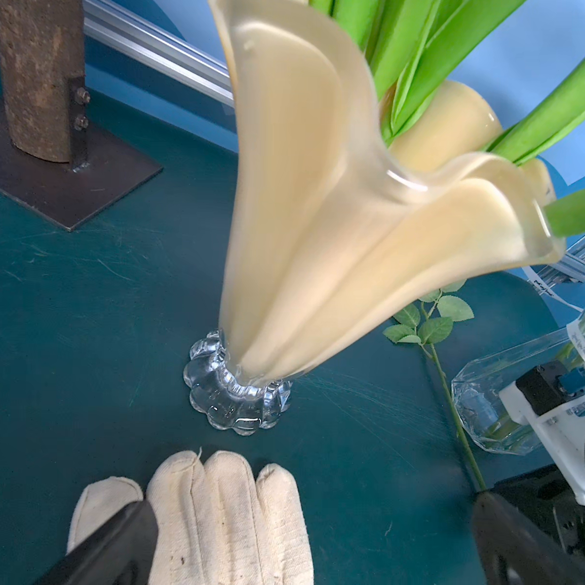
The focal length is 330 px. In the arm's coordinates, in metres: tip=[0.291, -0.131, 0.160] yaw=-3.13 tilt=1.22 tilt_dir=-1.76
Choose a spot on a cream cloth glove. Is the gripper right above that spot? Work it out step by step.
Cream cloth glove: at (232, 537)
Where the gripper would land: (204, 552)
Gap right in the picture ≈ 0.016 m
Gap up in the picture ≈ 0.008 m
Picture right, in the arm's axes = (cos(yaw), sin(yaw)) = (cos(-3.13), sin(-3.13)) = (-1.000, -0.012)
Picture up, in the arm's axes = (-sin(yaw), cos(yaw)) = (0.012, -1.000)
Move = gap right · picture right + gap up · picture up = 0.016 · (-1.000, -0.012) + 0.008 · (0.012, -1.000) = (-0.016, -0.008) m
New position = tip + move = (0.291, -0.131) + (-0.016, -0.008) = (0.275, -0.139) m
Distance to move = √((-0.016)² + (-0.008)²) = 0.018 m
Lined up (within 0.02 m)? 0.018 < 0.02, so yes
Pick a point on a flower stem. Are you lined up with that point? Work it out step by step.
Flower stem: at (431, 354)
Where the gripper would land: (204, 552)
Gap right in the picture ≈ 0.237 m
Gap up in the picture ≈ 0.201 m
Picture right, in the arm's axes = (cos(yaw), sin(yaw)) = (cos(-3.13), sin(-3.13)) = (-1.000, -0.012)
Picture up, in the arm's axes = (-sin(yaw), cos(yaw)) = (0.012, -1.000)
Move = gap right · picture right + gap up · picture up = 0.237 · (-1.000, -0.012) + 0.201 · (0.012, -1.000) = (-0.235, -0.204) m
New position = tip + move = (0.291, -0.131) + (-0.235, -0.204) = (0.056, -0.335) m
Distance to move = √((-0.235)² + (-0.204)²) = 0.311 m
Lined up (within 0.02 m)? 0.311 ≥ 0.02, so no
